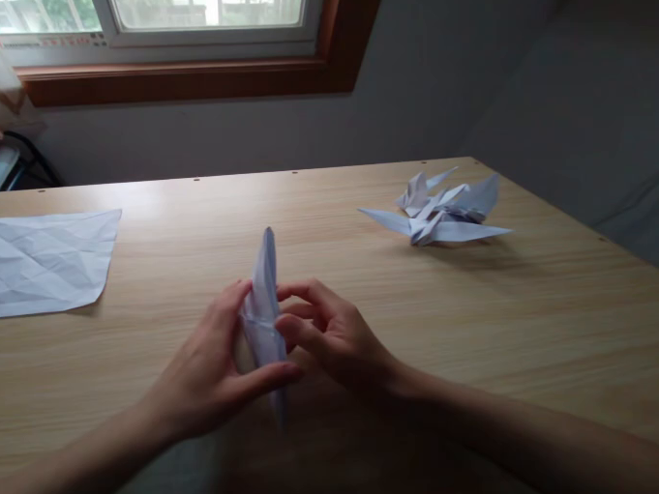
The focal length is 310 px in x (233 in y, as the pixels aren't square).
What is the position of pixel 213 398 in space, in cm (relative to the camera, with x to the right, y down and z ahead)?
(-7.8, 13.6, 20.5)

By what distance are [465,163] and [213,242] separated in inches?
20.55

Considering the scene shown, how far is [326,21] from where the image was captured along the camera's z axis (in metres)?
0.797

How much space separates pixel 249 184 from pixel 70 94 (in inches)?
26.86

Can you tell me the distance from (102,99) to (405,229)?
2.982ft

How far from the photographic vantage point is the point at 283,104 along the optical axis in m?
0.941

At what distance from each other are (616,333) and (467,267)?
14.0cm

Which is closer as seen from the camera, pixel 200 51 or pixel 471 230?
pixel 471 230

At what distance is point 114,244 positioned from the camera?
355 millimetres

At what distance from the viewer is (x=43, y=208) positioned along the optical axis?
369 millimetres

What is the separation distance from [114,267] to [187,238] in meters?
0.106

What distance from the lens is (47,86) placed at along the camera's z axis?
23.42 inches

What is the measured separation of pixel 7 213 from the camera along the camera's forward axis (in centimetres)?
34.4

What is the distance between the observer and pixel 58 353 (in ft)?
0.794

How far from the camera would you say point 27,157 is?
0.666 metres

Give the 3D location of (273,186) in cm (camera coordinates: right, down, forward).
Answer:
(-9.4, -13.7, 51.5)

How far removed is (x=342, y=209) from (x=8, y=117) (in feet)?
3.044

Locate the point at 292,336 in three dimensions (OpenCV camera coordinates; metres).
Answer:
(-0.028, 0.085, 0.228)

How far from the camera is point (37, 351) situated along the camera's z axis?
0.238 m
